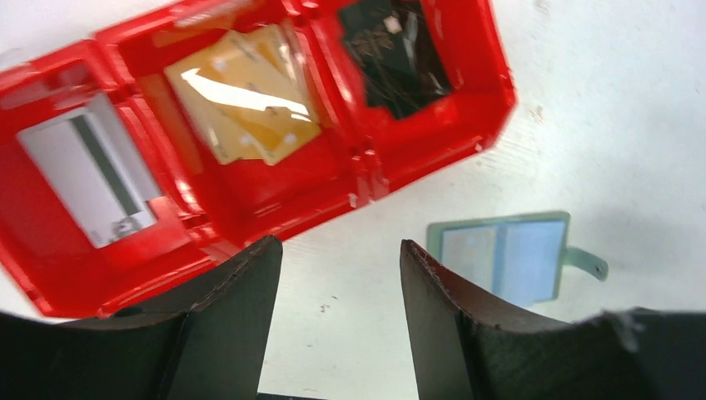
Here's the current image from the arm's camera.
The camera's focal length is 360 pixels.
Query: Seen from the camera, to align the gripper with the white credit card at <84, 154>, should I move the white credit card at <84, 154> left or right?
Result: Right
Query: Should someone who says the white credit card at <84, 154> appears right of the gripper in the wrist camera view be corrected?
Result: Yes
